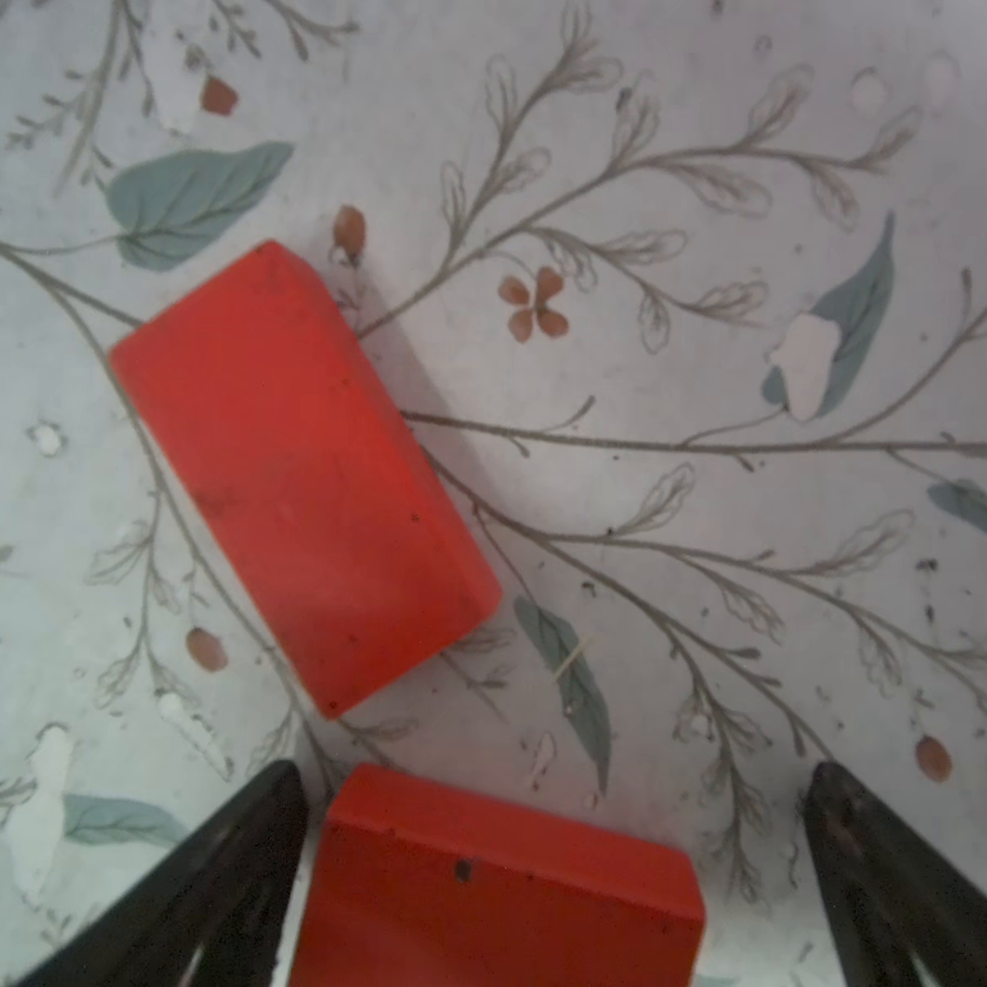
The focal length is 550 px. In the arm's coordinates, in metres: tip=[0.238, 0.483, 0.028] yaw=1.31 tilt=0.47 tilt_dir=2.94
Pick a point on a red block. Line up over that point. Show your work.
Red block: pixel (247, 378)
Where the gripper would land: (561, 789)
Error right in the picture ≈ -0.044 m
Error up in the picture ≈ 0.065 m
Picture right, in the arm's axes = (cos(yaw), sin(yaw)) = (cos(1.31), sin(1.31)) = (0.258, 0.966)
Picture up, in the arm's axes = (-sin(yaw), cos(yaw)) = (-0.966, 0.258)
Move = error right · picture right + error up · picture up = -0.044 · (0.258, 0.966) + 0.065 · (-0.966, 0.258) = (-0.074, -0.026) m
Goal = tip + move = (0.238, 0.483) + (-0.074, -0.026) = (0.164, 0.457) m
Length of the move = √((-0.074)² + (-0.026)²) = 0.078 m
Lined up before moving (within 0.02 m)? 0.078 ≥ 0.02, so no
